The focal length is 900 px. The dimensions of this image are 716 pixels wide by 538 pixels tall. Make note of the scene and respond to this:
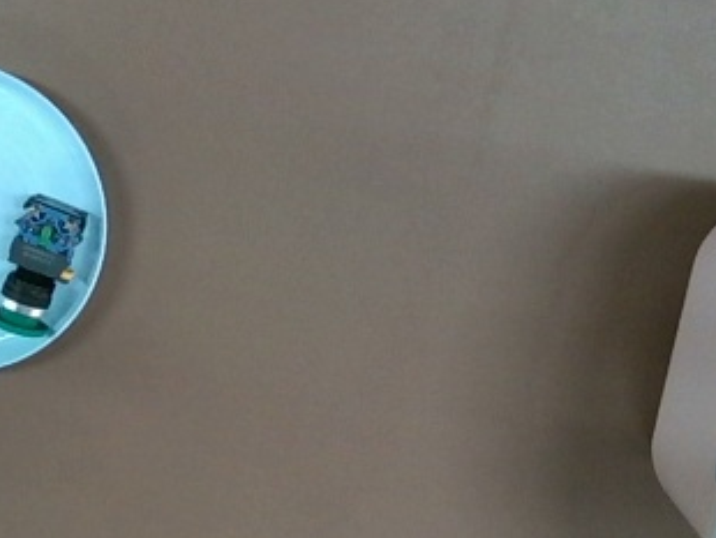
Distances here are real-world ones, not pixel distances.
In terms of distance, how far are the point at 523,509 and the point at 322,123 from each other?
0.274 meters

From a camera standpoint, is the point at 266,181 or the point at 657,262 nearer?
the point at 266,181

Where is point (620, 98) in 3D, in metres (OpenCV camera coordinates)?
(0.149, -0.099, 0.536)

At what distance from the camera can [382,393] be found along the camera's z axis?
558 millimetres

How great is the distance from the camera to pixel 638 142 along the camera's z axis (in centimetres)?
54.3

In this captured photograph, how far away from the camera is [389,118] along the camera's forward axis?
52.3 centimetres

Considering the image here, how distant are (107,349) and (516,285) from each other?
25.0cm

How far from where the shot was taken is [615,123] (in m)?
0.539

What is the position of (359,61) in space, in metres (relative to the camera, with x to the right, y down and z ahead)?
(0.000, -0.119, 0.514)

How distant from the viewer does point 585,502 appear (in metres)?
0.588

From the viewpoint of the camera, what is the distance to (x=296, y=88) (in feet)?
1.685

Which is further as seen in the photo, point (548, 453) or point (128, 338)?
point (548, 453)

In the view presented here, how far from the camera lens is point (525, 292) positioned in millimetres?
554

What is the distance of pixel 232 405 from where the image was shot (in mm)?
550

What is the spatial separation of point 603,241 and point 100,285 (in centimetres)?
30.1

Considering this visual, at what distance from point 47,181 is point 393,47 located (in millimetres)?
214

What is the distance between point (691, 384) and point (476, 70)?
0.209 meters

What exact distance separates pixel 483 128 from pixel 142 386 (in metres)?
0.256

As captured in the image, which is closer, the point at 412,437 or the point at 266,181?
the point at 266,181

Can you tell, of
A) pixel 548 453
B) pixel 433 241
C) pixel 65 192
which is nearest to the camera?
pixel 65 192

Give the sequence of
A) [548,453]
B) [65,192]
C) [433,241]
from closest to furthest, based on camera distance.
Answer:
1. [65,192]
2. [433,241]
3. [548,453]

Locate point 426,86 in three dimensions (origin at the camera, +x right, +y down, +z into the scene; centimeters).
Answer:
(3.8, -10.5, 52.2)

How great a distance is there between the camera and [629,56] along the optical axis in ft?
1.744
